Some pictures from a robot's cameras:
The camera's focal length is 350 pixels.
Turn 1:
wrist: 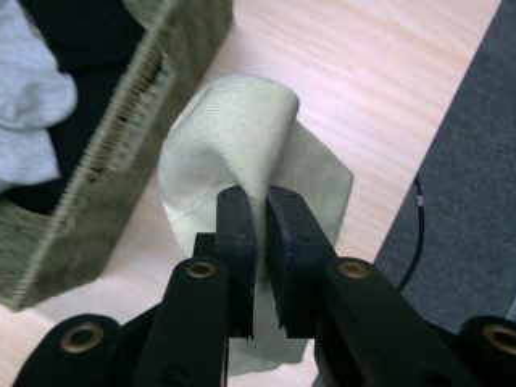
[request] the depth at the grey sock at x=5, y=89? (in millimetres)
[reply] 264
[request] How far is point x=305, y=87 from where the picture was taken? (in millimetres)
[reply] 304
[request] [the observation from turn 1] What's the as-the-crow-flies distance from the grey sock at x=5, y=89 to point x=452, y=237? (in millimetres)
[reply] 1064
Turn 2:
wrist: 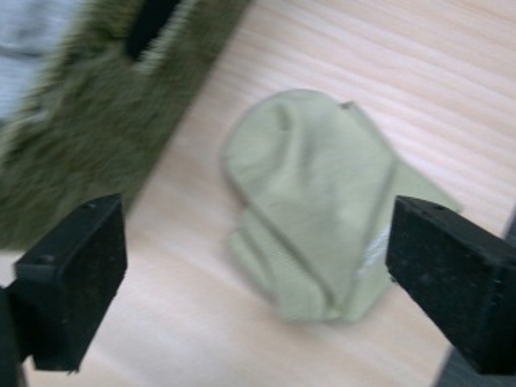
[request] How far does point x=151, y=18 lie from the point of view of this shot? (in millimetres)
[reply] 228
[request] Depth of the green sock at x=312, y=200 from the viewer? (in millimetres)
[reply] 213
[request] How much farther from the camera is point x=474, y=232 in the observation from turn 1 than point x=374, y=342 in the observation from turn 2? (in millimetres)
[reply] 810
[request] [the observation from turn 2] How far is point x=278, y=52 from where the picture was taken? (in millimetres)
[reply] 229
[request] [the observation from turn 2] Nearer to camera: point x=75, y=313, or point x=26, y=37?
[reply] point x=75, y=313
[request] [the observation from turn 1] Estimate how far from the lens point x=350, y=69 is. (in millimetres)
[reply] 307
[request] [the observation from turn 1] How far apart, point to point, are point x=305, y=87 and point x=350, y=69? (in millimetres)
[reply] 41
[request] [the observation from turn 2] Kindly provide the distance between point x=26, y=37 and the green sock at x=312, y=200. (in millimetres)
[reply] 205
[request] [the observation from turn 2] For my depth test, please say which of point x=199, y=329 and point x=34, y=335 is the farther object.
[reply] point x=199, y=329
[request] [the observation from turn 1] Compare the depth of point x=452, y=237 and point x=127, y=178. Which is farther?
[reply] point x=452, y=237
